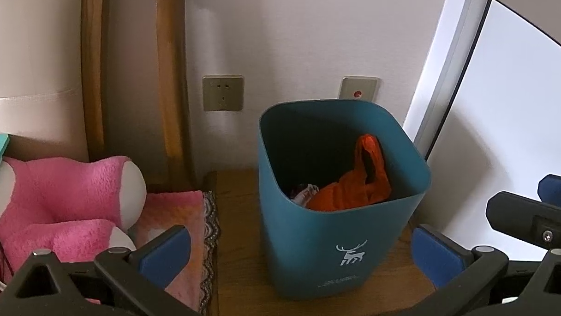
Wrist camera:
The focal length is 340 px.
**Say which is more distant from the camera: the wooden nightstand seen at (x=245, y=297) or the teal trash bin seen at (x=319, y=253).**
wooden nightstand

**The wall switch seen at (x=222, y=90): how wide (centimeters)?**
8.5

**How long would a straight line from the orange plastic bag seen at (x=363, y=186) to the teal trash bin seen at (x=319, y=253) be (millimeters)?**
188

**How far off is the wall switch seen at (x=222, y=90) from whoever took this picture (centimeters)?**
69.6

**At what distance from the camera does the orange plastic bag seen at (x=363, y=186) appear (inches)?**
24.1

